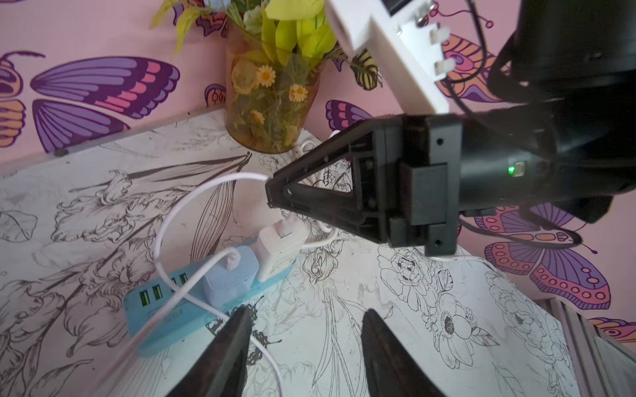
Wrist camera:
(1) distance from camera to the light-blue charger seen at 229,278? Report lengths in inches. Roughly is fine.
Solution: Roughly 7 in.
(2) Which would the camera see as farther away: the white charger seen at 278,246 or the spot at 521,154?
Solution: The white charger seen at 278,246.
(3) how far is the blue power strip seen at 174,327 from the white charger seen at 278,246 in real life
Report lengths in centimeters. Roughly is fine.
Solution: Roughly 11 cm.
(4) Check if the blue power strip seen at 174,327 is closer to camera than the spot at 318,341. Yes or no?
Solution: Yes.
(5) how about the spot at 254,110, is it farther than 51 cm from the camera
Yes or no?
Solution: No.
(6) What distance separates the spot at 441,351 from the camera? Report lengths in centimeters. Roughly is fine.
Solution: Roughly 28 cm.
